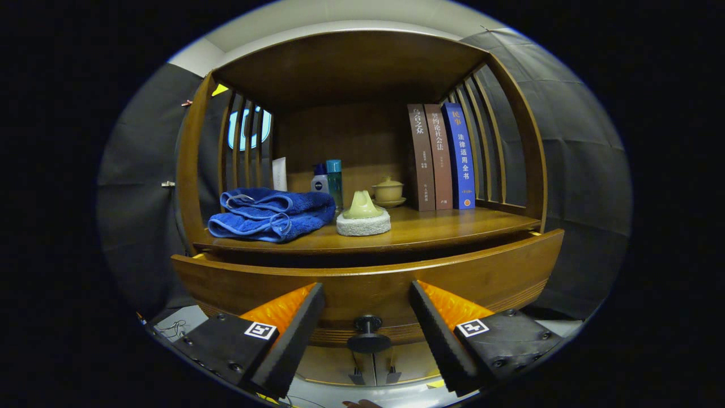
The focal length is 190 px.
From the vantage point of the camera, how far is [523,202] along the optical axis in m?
0.631

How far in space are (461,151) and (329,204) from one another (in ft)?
0.976

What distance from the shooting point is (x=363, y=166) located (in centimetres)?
51.5

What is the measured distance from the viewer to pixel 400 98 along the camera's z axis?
462 mm

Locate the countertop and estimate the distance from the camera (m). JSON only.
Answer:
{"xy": [447, 229], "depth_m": 0.220}

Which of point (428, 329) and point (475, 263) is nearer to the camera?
point (428, 329)

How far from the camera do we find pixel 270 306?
0.309 ft

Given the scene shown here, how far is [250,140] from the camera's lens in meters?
0.359

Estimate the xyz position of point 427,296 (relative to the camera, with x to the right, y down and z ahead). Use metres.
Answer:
(0.042, 0.067, 0.110)

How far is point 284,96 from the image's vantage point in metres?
0.369

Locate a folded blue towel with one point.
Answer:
[272,215]

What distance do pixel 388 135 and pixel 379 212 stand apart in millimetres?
361

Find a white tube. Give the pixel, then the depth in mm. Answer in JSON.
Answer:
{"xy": [280, 173], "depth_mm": 443}

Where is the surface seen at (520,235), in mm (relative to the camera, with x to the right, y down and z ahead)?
(211, 37, 187)

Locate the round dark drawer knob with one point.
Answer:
[368, 334]

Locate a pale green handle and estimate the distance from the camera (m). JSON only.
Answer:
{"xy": [363, 218], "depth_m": 0.238}

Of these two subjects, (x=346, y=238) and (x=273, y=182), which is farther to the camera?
(x=273, y=182)

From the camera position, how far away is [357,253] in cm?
18.8

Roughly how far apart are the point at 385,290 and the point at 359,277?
0.084 feet

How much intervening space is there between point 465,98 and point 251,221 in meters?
0.558

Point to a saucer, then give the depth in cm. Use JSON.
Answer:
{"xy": [391, 203], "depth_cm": 43.6}

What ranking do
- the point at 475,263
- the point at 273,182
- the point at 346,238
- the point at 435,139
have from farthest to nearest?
the point at 273,182
the point at 435,139
the point at 346,238
the point at 475,263

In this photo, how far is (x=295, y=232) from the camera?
0.222 meters
